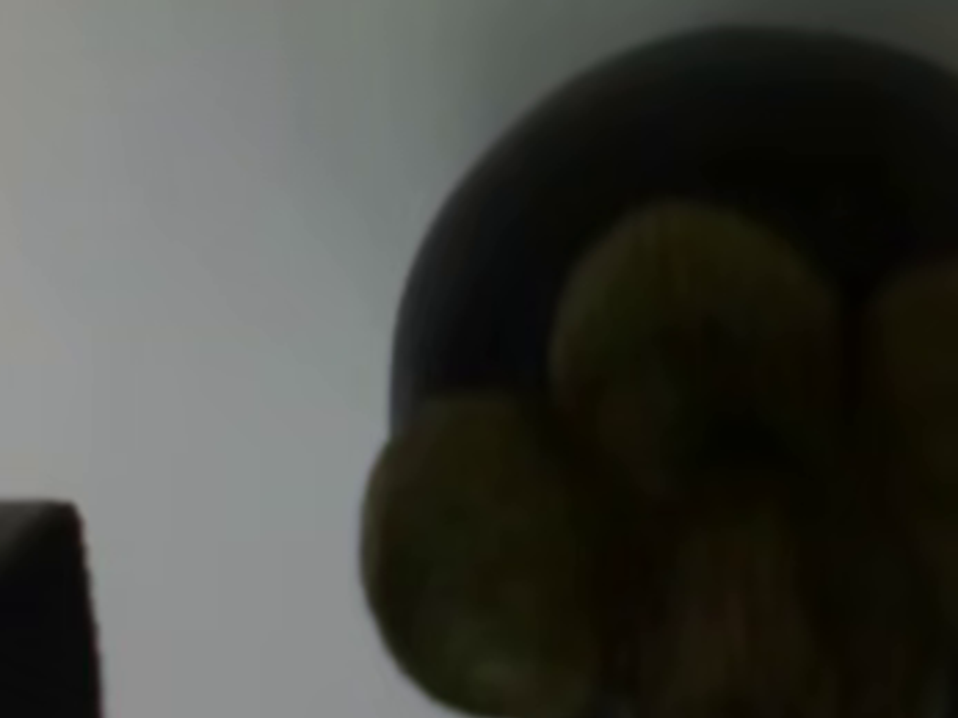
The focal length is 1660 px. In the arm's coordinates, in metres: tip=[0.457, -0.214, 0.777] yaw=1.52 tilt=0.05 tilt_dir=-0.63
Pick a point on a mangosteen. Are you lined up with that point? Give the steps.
Mangosteen: pixel (779, 421)
Where the gripper would land: (673, 546)
Gap right in the image ~ 0.008 m
Gap up in the image ~ 0.006 m
Image right, in the arm's axes = (cos(yaw), sin(yaw)) = (cos(1.52), sin(1.52)) = (0.051, 0.999)
Image up, in the arm's axes = (-sin(yaw), cos(yaw)) = (-0.999, 0.051)
Move = gap right * image right + gap up * image up = 0.008 * (0.051, 0.999) + 0.006 * (-0.999, 0.051) = (-0.006, 0.008) m
Goal = tip + move = (0.457, -0.214) + (-0.006, 0.008) = (0.451, -0.206) m
Length of the move = sqrt((-0.006)**2 + 0.008**2) = 0.010 m
Lined up (within 0.02 m)? 0.010 < 0.02, so yes
